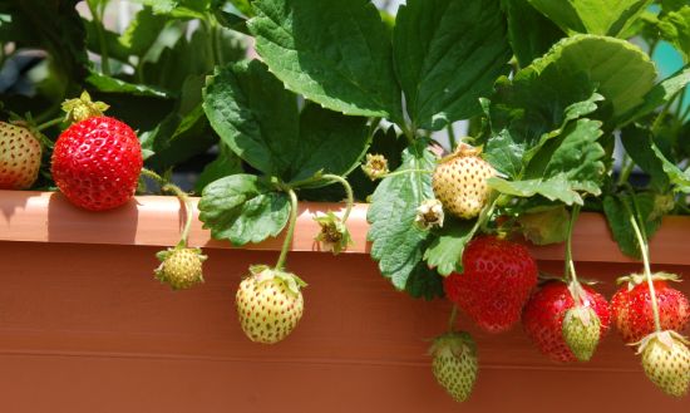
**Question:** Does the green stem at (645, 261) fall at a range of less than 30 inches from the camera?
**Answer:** Yes.

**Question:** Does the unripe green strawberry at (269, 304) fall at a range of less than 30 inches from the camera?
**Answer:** Yes.

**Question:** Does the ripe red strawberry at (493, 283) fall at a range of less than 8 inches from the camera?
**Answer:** No.

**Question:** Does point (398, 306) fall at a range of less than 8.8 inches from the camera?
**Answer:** No.

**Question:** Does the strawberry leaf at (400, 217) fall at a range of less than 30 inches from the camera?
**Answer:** Yes.

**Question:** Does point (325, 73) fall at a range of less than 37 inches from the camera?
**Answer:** Yes.

